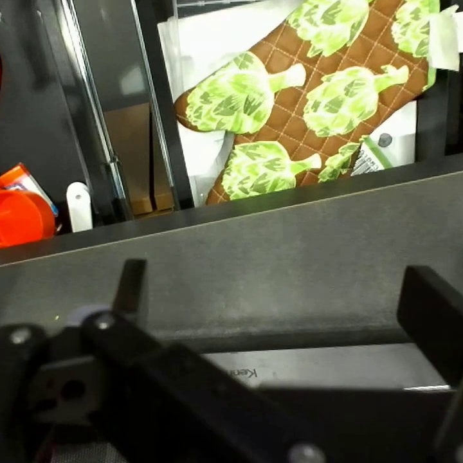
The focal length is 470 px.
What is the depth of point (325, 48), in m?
0.430
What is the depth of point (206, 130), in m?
0.462
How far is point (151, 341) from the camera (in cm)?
10.7
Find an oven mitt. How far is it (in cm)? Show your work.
Position in the image: (306, 92)
Endpoints: (270, 32), (357, 147)
Apparent span = √((357 − 270)² + (147 − 32)²) = 144 px
Physical span ≈ 14.3 cm
Distance from the camera = focal length × physical span / apparent span = 470 × 14.3 / 144 = 46.7 cm
